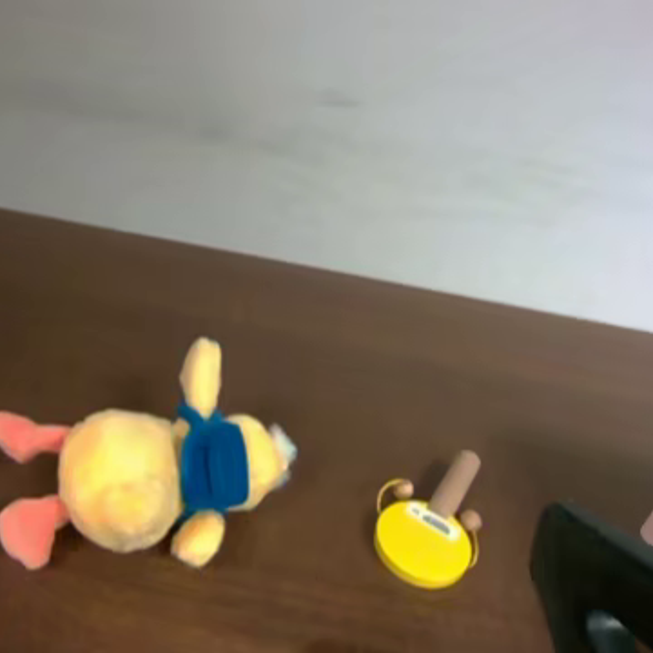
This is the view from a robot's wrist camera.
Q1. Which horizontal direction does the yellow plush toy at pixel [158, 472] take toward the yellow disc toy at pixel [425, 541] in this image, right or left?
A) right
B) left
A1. A)

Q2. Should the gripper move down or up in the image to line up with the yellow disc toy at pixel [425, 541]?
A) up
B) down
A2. B)

